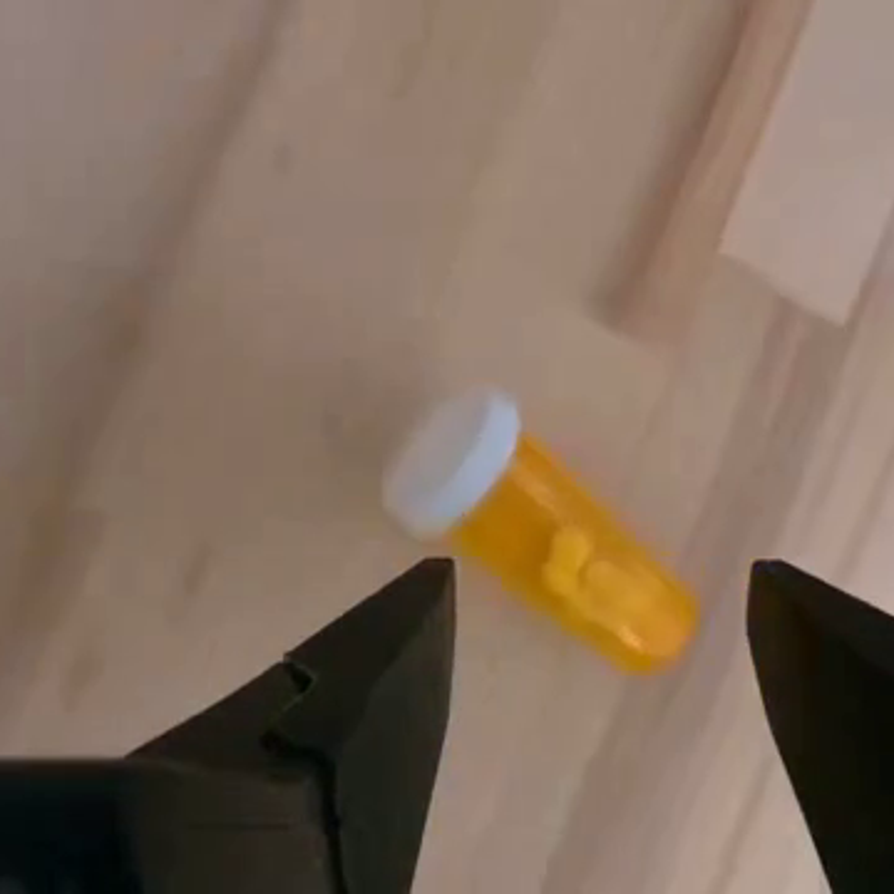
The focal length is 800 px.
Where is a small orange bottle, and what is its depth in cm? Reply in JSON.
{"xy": [483, 495], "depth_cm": 13.3}
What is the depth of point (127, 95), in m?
0.119
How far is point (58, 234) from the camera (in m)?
0.117
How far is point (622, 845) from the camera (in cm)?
17.6
